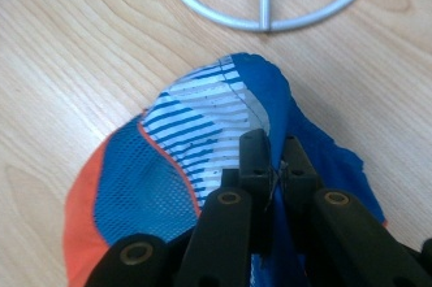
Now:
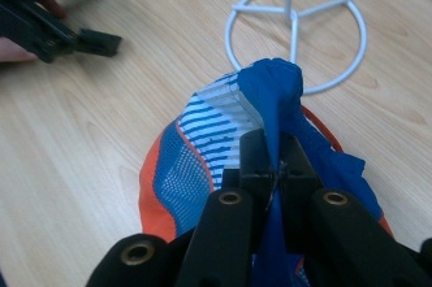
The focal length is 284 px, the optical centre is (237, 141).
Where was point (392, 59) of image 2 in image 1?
out of view
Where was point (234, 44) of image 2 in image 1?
out of view
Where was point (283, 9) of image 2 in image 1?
out of view
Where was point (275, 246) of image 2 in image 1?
moved
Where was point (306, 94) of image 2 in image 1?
[291, 29]
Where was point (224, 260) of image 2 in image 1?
on the gripper
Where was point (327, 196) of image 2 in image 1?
on the gripper
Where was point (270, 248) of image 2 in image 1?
moved
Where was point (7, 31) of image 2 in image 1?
moved
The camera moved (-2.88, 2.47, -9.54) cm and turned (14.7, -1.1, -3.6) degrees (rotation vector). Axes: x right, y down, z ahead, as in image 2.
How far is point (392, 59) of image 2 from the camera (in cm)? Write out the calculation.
Match in image 1: out of view, so can't triangulate
Estimated depth ≈ 26.6 cm
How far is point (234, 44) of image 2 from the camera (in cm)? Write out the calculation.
Match in image 1: out of view, so can't triangulate
Estimated depth ≈ 28.7 cm
